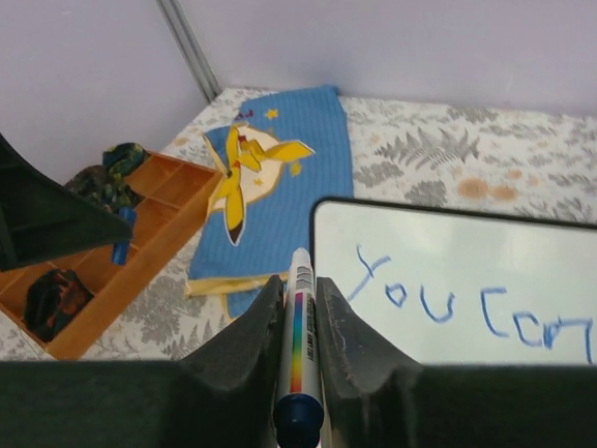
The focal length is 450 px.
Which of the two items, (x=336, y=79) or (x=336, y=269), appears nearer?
(x=336, y=269)

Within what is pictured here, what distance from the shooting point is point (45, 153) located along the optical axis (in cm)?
76.2

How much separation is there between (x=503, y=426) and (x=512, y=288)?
313 mm

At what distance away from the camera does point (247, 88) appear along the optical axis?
968 millimetres

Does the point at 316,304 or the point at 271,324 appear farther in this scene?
the point at 316,304

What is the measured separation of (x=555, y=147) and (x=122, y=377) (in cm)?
68.5

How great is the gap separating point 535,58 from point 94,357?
718 mm

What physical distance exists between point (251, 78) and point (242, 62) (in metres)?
0.04

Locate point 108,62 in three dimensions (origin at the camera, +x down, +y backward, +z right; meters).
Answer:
(-0.294, -0.821, -0.347)

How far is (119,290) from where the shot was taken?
0.61m

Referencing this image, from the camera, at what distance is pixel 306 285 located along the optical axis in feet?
0.48

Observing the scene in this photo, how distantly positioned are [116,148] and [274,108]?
294mm

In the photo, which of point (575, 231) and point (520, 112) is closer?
point (575, 231)

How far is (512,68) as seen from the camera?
640 millimetres

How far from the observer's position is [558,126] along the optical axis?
62.7 cm

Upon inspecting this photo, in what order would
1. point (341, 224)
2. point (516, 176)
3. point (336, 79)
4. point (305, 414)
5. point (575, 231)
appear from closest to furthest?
point (305, 414), point (575, 231), point (341, 224), point (516, 176), point (336, 79)

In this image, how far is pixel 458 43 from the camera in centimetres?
65.4

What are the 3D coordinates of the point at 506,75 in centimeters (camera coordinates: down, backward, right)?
(-21.8, -65.2, 30.5)

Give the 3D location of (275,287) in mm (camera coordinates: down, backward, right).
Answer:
(18, -131, -7)

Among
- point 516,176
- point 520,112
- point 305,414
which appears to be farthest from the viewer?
point 520,112

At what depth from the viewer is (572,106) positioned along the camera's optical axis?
632 mm

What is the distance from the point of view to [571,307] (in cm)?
29.3

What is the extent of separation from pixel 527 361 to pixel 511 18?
1.563 feet
